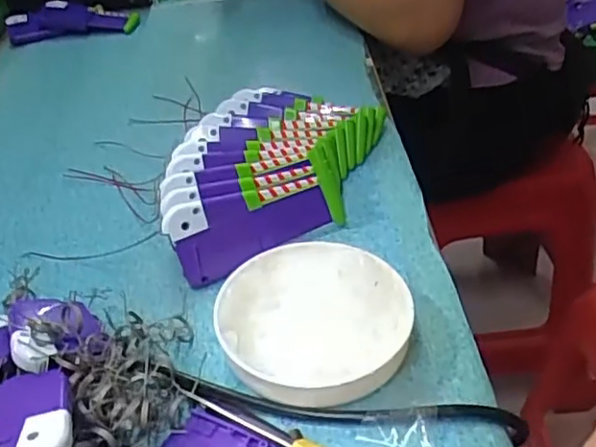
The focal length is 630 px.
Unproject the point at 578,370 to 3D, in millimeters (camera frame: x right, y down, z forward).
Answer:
(426, 225, 1004)

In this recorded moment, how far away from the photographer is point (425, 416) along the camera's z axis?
1.040ft

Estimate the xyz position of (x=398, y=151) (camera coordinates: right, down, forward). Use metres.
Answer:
(0.079, -0.057, 0.508)

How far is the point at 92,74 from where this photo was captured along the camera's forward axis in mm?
651

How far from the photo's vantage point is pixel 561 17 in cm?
79.1

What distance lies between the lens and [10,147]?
560 millimetres

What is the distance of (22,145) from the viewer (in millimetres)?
561

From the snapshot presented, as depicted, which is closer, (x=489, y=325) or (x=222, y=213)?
(x=222, y=213)

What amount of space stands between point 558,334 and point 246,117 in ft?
2.347

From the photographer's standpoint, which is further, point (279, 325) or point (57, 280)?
point (57, 280)

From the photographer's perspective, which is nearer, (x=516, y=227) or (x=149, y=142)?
(x=149, y=142)

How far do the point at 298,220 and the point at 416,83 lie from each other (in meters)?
0.395

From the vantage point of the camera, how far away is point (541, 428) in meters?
0.979

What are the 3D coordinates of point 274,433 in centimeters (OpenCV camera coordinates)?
(-1.2, 10.3, 31.4)

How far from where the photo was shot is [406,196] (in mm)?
465

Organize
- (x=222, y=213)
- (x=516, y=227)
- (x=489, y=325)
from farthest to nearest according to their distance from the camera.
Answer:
(x=489, y=325) > (x=516, y=227) > (x=222, y=213)

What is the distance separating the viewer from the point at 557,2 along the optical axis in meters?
0.778

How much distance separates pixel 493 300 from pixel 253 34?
35.77 inches

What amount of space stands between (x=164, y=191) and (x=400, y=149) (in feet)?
0.652

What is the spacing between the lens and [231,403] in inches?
13.04

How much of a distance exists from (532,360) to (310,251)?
74.7 centimetres

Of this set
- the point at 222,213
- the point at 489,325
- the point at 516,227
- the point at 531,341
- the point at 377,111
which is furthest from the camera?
the point at 489,325

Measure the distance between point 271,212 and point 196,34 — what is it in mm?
444
